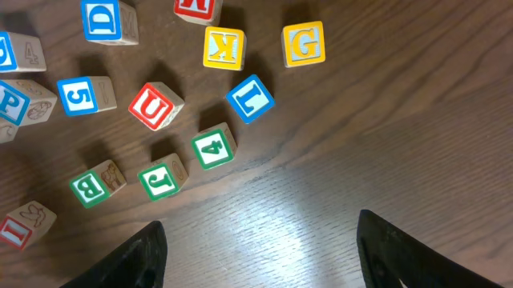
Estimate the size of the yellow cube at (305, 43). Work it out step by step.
Physical span ≈ 3.2 cm
Edges: (282, 47), (324, 41)
Span in pixels = √((324 − 282)² + (47 − 41)²) = 42 px
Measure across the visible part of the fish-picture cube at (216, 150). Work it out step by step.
Physical span ≈ 3.3 cm
Edges: (207, 129), (222, 164)
Span in pixels = √((222 − 207)² + (164 − 129)²) = 38 px
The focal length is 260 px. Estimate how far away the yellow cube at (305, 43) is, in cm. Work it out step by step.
Depth = focal length × physical span / span in pixels = 260 × 3.2 / 42 = 19.8 cm
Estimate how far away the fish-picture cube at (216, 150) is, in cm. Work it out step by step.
Depth = focal length × physical span / span in pixels = 260 × 3.3 / 38 = 22.6 cm
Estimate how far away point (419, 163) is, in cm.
24.9
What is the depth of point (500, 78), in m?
0.228
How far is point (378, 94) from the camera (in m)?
0.236
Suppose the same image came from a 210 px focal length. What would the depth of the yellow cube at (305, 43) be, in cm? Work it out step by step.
Depth = focal length × physical span / span in pixels = 210 × 3.2 / 42 = 16.0 cm
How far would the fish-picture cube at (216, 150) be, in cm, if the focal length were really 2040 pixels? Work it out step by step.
Depth = focal length × physical span / span in pixels = 2040 × 3.3 / 38 = 177.2 cm
